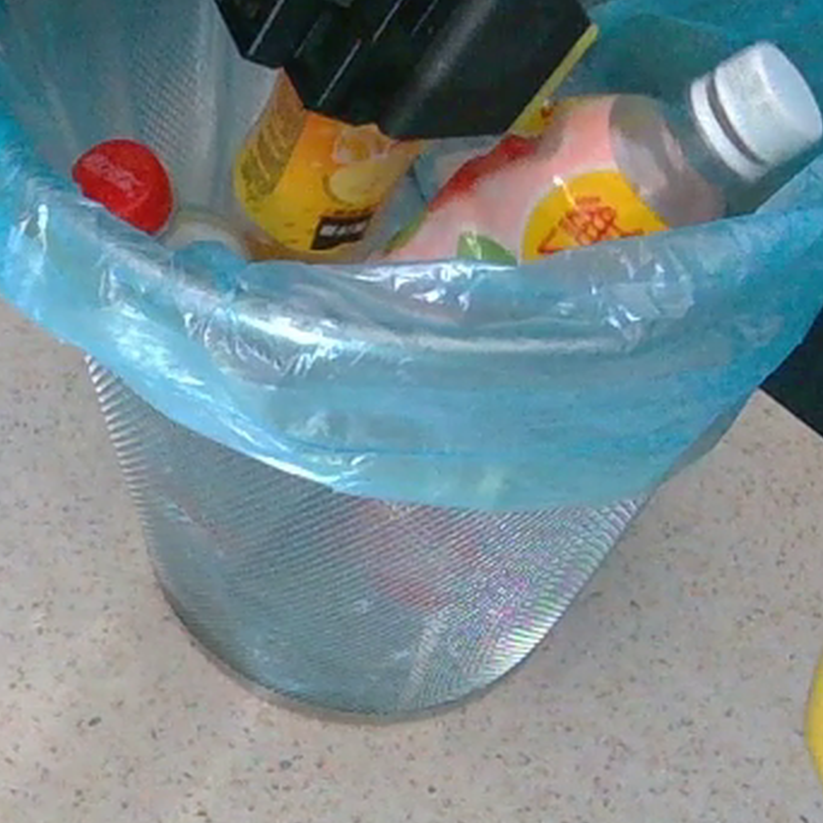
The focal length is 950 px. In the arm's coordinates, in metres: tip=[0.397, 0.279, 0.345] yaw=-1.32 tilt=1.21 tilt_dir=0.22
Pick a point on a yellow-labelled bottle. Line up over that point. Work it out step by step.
Yellow-labelled bottle: at (318, 167)
Where the gripper would land: below the picture
Error right in the picture ~ 0.002 m
Error up in the picture ~ 0.203 m
Picture right, in the arm's axes = (cos(yaw), sin(yaw)) = (cos(-1.32), sin(-1.32)) = (0.248, -0.969)
Picture up, in the arm's axes = (-sin(yaw), cos(yaw)) = (0.969, 0.248)
Move = error right * picture right + error up * picture up = 0.002 * (0.248, -0.969) + 0.203 * (0.969, 0.248) = (0.197, 0.048) m
New position = tip + move = (0.397, 0.279) + (0.197, 0.048) = (0.594, 0.327) m
Length of the move = sqrt(0.197**2 + 0.048**2) = 0.203 m
Lined up to begin with (within 0.02 m)? 0.203 >= 0.02, so no
